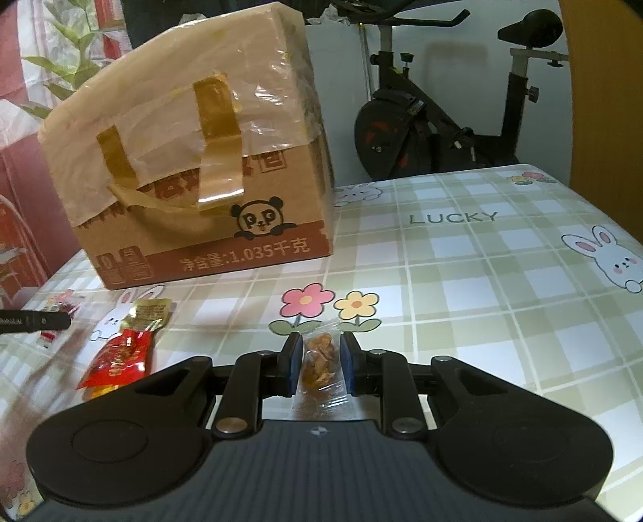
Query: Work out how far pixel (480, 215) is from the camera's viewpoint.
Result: The camera is 10.3 inches from pixel (480, 215).
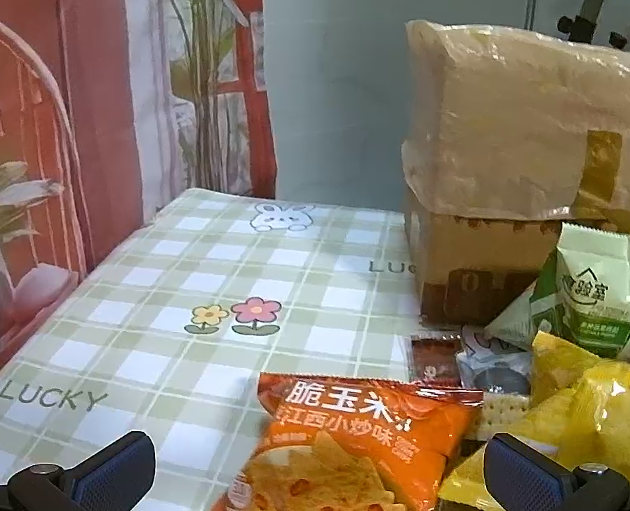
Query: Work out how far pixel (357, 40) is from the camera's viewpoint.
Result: The camera is 51.3 inches from pixel (357, 40).
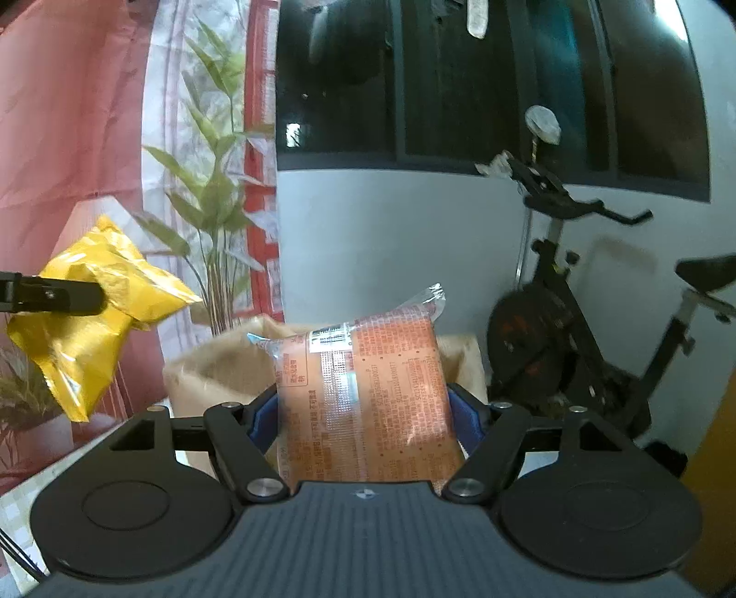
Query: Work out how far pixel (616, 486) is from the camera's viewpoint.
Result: The camera is 1.8 inches from pixel (616, 486).
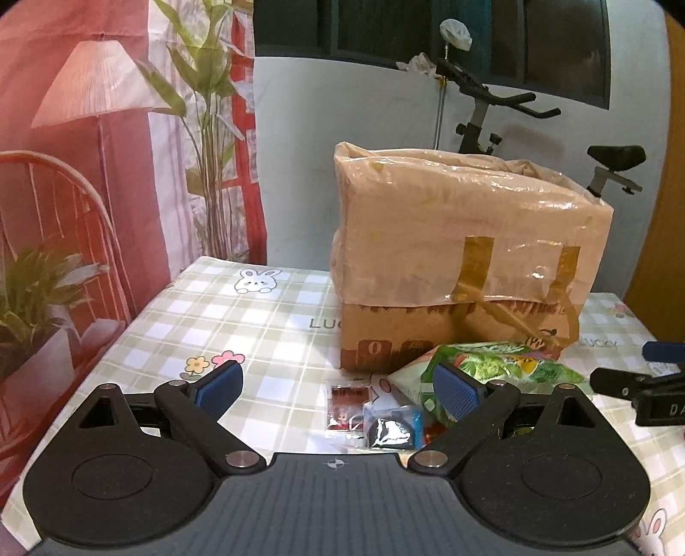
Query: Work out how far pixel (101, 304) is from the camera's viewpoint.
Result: The camera is 15.2 inches from pixel (101, 304).
